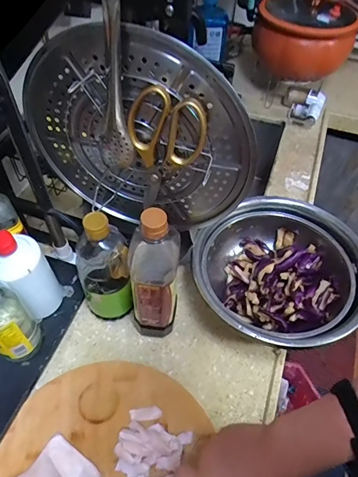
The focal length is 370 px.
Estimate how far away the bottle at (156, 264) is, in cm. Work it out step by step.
Edges: (156, 207), (147, 335)
True size ≈ 19.2 cm
Size in pixels = sqrt((156 - 147)^2 + (335 - 207)^2) = 128 px
Distance from the camera = focal length * true size / size in pixels = 370 * 19.2 / 128 = 55.5 cm
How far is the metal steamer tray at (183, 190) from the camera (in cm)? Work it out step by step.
Edges: (25, 123), (252, 123)
True size ≈ 29.4 cm
Size in pixels = 252 - 25 = 227 px
Distance from the camera = focal length * true size / size in pixels = 370 * 29.4 / 227 = 47.9 cm
